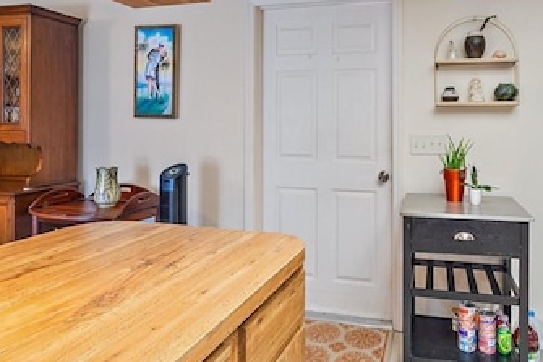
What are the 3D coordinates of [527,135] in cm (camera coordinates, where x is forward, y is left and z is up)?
(220, -144, 25)

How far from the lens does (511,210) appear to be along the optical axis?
1946 millimetres

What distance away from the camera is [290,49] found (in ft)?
9.24

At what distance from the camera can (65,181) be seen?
3139 mm

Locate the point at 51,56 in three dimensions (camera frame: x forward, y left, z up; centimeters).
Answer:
(294, 132, 79)

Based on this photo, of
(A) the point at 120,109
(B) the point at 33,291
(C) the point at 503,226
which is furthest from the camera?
(A) the point at 120,109

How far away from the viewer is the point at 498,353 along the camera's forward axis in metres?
1.99

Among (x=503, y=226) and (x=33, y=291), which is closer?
(x=33, y=291)

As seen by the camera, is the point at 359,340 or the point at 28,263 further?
the point at 359,340

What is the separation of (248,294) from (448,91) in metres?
1.86

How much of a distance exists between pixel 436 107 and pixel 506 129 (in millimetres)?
410

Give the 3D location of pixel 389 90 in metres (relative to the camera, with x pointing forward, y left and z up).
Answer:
(2.57, -0.74, 0.57)

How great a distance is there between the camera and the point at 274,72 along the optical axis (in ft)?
9.45

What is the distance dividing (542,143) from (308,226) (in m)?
1.52

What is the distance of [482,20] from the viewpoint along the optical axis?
2.24 metres

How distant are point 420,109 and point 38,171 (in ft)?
7.64

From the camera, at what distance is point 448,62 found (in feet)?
7.39

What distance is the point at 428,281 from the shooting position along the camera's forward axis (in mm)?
2124

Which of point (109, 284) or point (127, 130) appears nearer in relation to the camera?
point (109, 284)

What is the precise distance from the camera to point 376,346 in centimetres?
248

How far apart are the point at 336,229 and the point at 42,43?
213cm

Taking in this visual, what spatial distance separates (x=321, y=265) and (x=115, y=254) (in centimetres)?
185

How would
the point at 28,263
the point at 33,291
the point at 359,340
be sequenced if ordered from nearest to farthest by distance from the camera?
the point at 33,291 → the point at 28,263 → the point at 359,340
